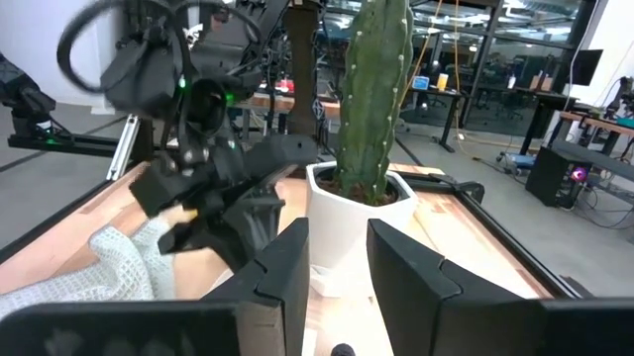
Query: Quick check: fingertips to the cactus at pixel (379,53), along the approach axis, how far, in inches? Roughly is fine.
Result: about 10 in
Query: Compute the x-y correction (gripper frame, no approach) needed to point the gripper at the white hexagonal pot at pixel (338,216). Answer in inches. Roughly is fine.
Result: 1 in right, 4 in down
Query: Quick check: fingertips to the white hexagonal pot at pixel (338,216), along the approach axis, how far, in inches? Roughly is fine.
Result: about 9 in
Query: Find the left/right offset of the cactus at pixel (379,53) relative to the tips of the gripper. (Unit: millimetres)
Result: 54 mm right
